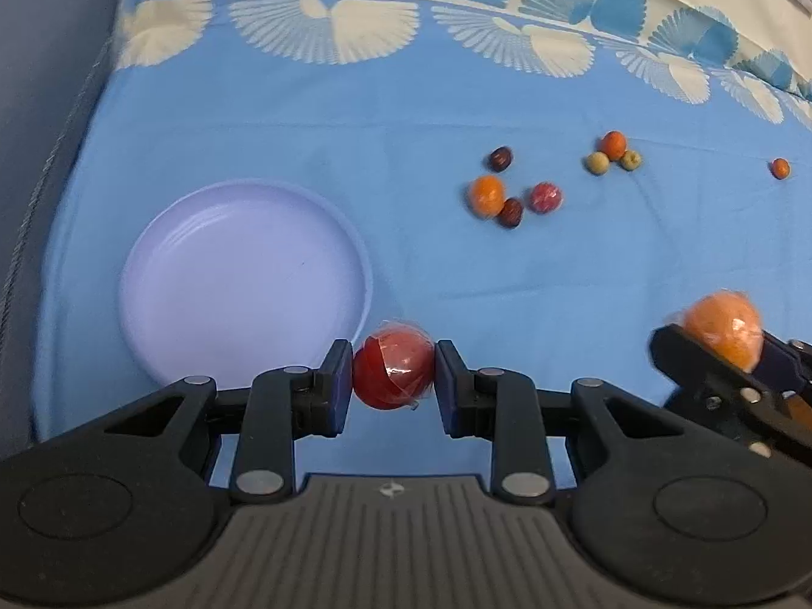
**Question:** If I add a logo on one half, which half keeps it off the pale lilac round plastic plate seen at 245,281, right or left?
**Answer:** right

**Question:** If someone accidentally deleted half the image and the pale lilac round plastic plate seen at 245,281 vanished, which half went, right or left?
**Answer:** left

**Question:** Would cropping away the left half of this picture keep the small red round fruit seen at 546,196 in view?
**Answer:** yes

